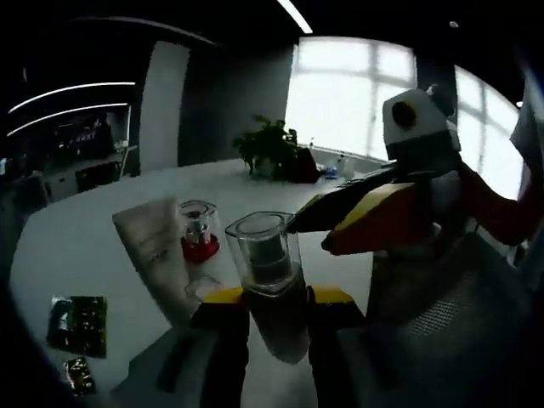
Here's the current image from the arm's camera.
Query: What's the distance to the surface at column 274, row 87 from the camera position? Answer in a sentence.
Result: I'd say 2.26 metres.
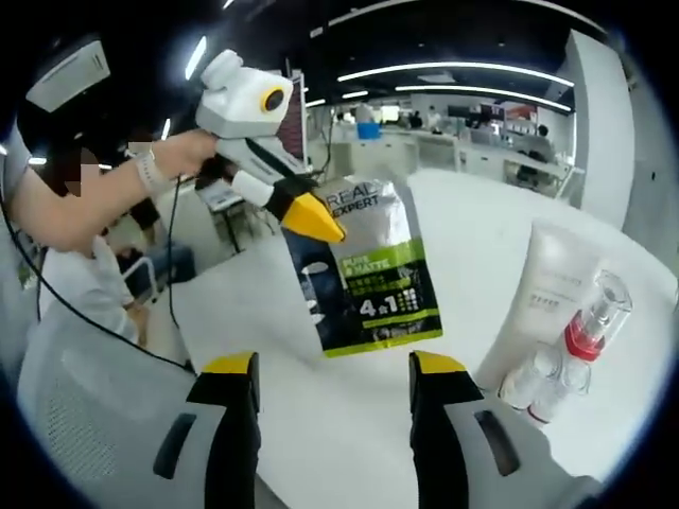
Query: What's the distance to the surface at column 471, row 106 from the camera position? Answer in a sentence.
Result: I'd say 3.36 metres.
